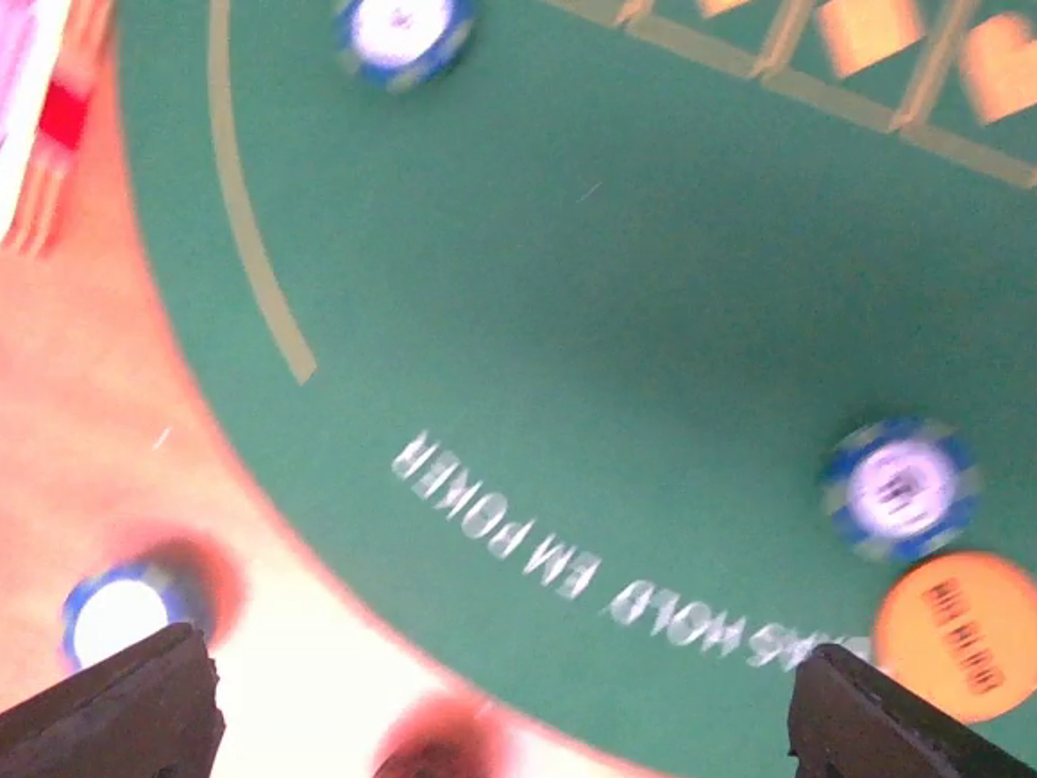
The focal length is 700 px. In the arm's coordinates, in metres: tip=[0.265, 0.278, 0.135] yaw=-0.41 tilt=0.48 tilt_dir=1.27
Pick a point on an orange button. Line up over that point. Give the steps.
Orange button: at (964, 635)
Going straight down, the gripper lands at: (536, 547)
Gap right in the image ≈ 0.128 m
Gap up in the image ≈ -0.025 m
Image right, in the arm's axes = (cos(yaw), sin(yaw)) = (cos(-0.41), sin(-0.41)) = (0.917, -0.399)
Image up, in the arm's axes = (-sin(yaw), cos(yaw)) = (0.399, 0.917)
Move = gap right × image right + gap up × image up = 0.128 × (0.917, -0.399) + (-0.025) × (0.399, 0.917) = (0.107, -0.074) m
New position = tip + move = (0.265, 0.278) + (0.107, -0.074) = (0.372, 0.204) m
Distance to move = √(0.107² + (-0.074)²) = 0.130 m
Lined up to begin with (within 0.02 m)? 0.130 ≥ 0.02, so no
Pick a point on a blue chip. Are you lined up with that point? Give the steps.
Blue chip: at (902, 489)
Going straight down, the gripper lands at: (536, 547)
Gap right in the image ≈ 0.106 m
Gap up in the image ≈ 0.019 m
Image right, in the arm's axes = (cos(yaw), sin(yaw)) = (cos(-0.41), sin(-0.41)) = (0.917, -0.399)
Image up, in the arm's axes = (-sin(yaw), cos(yaw)) = (0.399, 0.917)
Move = gap right × image right + gap up × image up = 0.106 × (0.917, -0.399) + 0.019 × (0.399, 0.917) = (0.105, -0.025) m
New position = tip + move = (0.265, 0.278) + (0.105, -0.025) = (0.370, 0.253) m
Distance to move = √(0.105² + (-0.025)²) = 0.108 m
Lined up (within 0.02 m)? 0.108 ≥ 0.02, so no
